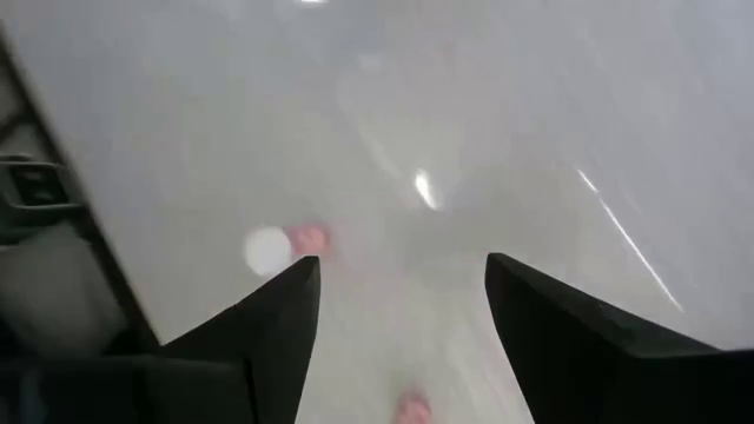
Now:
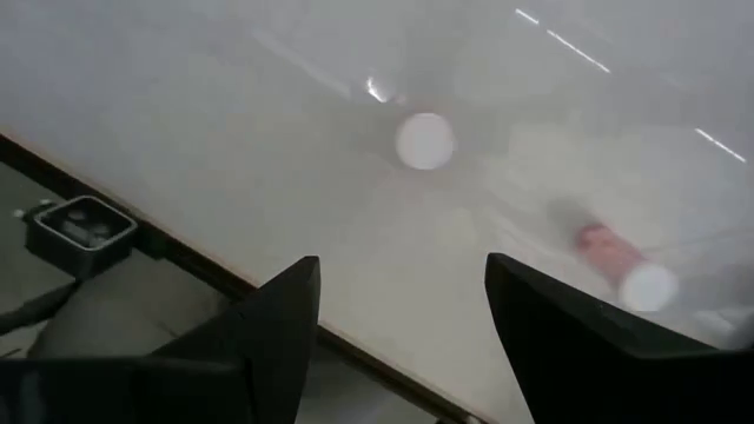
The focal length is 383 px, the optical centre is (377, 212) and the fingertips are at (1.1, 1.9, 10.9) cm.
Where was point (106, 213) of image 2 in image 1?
[55, 184]
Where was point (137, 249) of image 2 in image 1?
[69, 222]
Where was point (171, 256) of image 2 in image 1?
[91, 239]
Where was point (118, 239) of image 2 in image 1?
[56, 208]
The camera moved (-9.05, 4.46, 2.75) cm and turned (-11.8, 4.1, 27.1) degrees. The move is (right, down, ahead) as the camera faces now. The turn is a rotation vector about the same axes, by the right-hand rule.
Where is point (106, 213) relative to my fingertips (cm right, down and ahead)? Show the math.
In image 1: (55, 184)
Lens distortion: small
Corrected for the turn = (55, 184) rotated by (11.8, -4.1, -27.1) degrees = (14, 270)
Parallax in x = 14 - 106 = -92 px
Pixels from centre = 14 - 377 = -363 px
Depth = (focal length × move right - pixels from centre × move ahead) / parallax = (383 × (-9.05) - (-363) × 2.75) / (-92) = (-3466.15 - (-998.25)) / (-92) = -2467.9 / (-92) = 26.8 cm
Right of the camera ≈ -19.2 cm
Down from the camera ≈ 0.1 cm
Offset = (right, down, depth) - fingertips = (-19.2, 0.1, 26.8) - (1.1, 1.9, 10.9) = (-20.3, -1.8, 15.9) cm
Between the fingers? no
